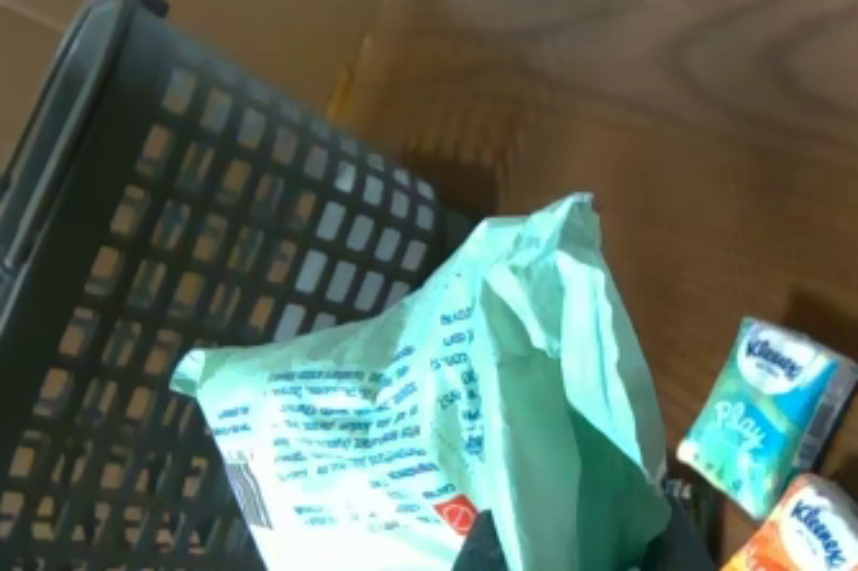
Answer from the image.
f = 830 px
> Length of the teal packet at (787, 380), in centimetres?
7.3 centimetres.
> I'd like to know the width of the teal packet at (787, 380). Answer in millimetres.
50 millimetres.
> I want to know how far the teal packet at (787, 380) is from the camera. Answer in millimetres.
349 millimetres.
